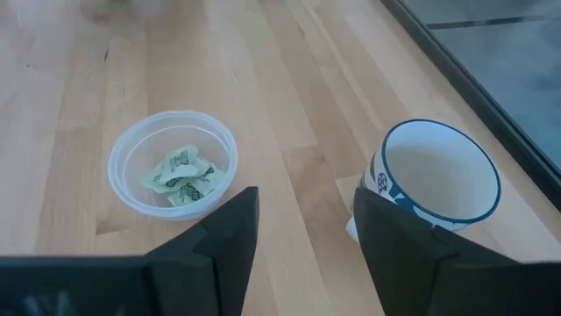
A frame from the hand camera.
1. Report fingertip-to-mug at 436,179 range. (in cm) Tell me briefly.
Approximately 17.7 cm.
